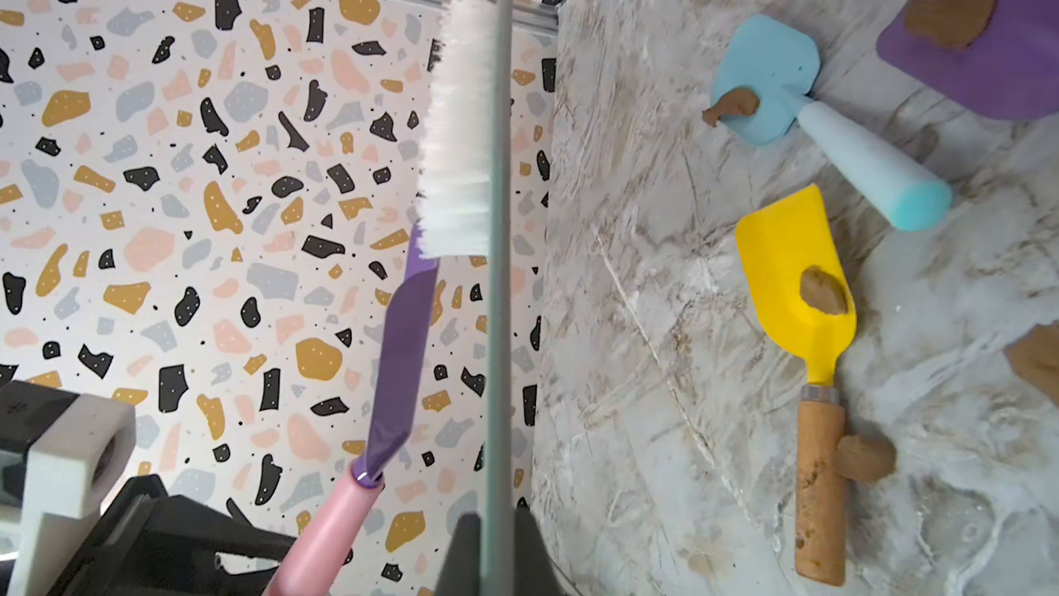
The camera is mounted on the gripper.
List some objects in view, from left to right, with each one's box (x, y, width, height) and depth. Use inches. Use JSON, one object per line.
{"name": "brown clay piece", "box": [702, 87, 59, 41], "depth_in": 15.0}
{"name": "light blue shovel", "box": [711, 15, 241, 216], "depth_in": 13.9}
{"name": "yellow shovel with wooden handle", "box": [736, 185, 120, 401], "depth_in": 12.5}
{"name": "brown clay piece", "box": [799, 266, 49, 49], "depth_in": 11.8}
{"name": "brown clay piece", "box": [833, 435, 63, 49], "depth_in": 10.3}

